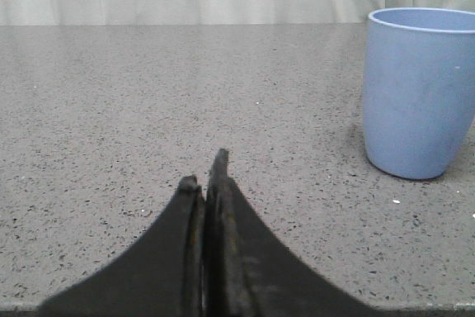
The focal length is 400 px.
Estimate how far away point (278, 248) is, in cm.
7.9
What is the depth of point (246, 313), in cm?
6.0
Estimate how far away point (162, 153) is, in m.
0.32
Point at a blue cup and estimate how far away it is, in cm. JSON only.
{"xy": [419, 78], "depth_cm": 24.2}
